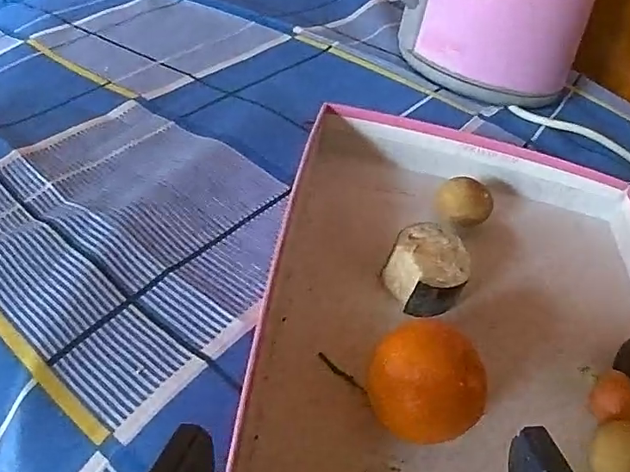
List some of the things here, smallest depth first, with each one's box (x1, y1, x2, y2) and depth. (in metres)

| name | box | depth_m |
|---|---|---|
| orange fruit | [366, 319, 487, 444] | 0.154 |
| eggplant piece | [380, 223, 471, 317] | 0.203 |

